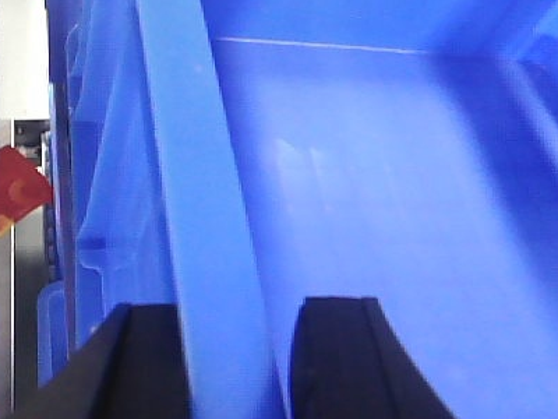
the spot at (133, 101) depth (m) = 0.236
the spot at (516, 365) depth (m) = 0.322
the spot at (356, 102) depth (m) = 0.378
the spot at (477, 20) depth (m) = 0.403
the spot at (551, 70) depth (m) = 0.432
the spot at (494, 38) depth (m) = 0.420
